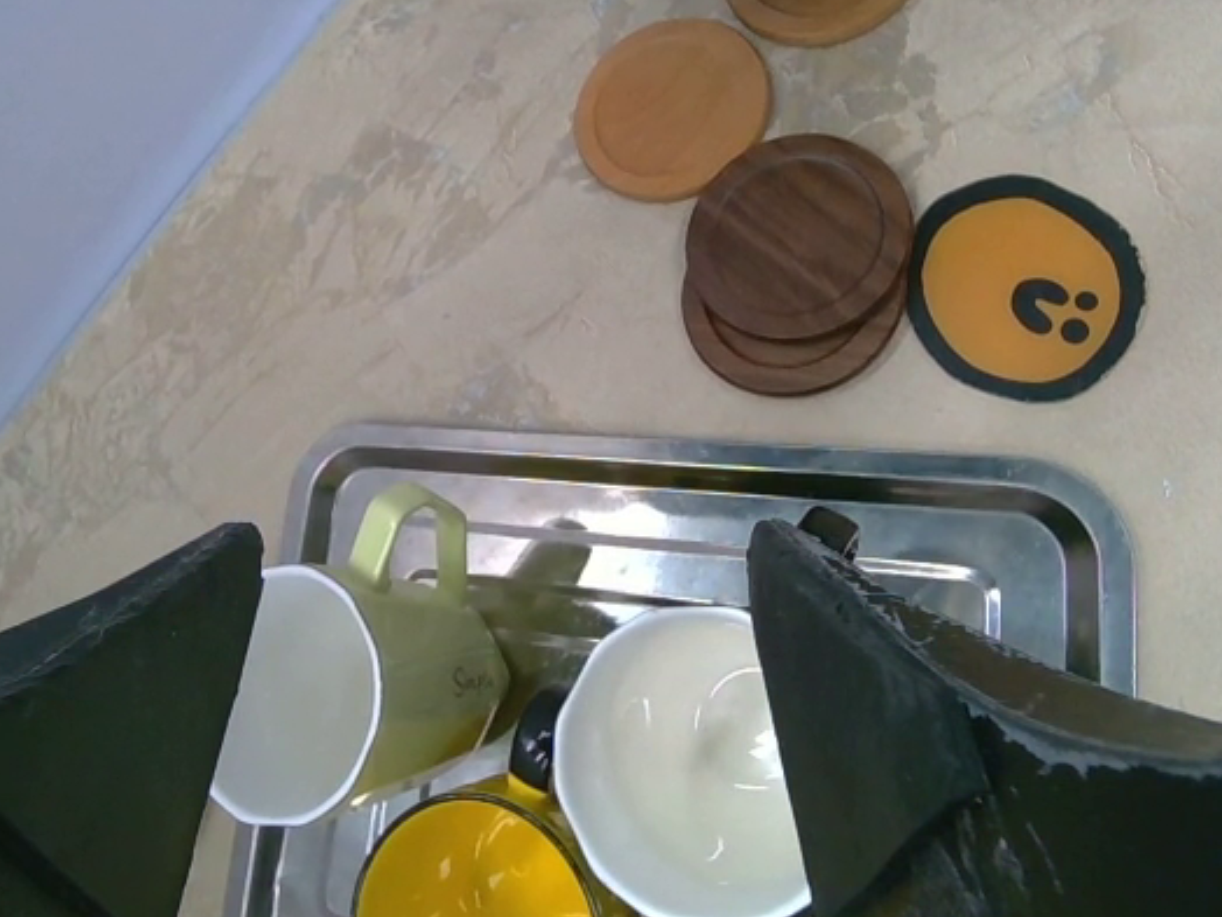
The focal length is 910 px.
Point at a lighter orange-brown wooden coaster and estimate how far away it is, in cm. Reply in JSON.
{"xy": [677, 96], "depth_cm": 41.2}
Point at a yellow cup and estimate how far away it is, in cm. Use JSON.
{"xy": [481, 862], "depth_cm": 30.2}
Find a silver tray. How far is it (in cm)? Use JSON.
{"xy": [595, 533], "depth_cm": 38.7}
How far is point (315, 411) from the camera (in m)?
0.455
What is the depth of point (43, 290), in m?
0.530
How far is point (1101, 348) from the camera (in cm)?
33.0
